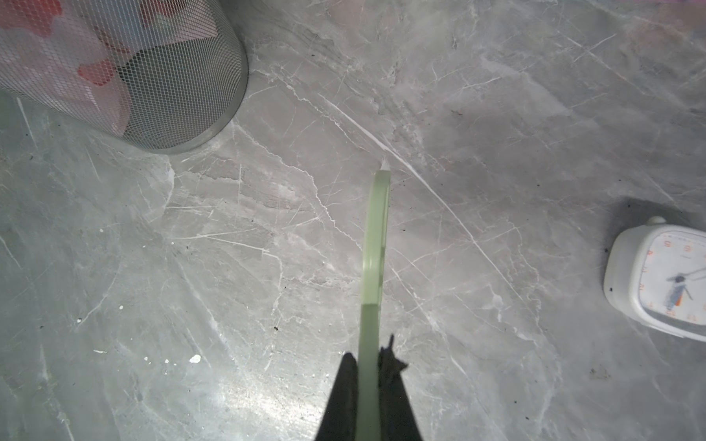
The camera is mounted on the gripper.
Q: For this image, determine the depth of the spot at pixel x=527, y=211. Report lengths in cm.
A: 29.9 centimetres.
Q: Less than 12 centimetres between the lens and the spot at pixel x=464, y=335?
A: No.
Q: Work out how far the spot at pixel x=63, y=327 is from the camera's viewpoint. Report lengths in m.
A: 0.348 metres.
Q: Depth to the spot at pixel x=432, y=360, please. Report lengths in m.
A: 0.284 metres.
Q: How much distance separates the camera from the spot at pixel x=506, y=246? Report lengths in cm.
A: 29.5 centimetres.
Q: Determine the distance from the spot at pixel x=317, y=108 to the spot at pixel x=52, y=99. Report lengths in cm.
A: 26.7 centimetres.
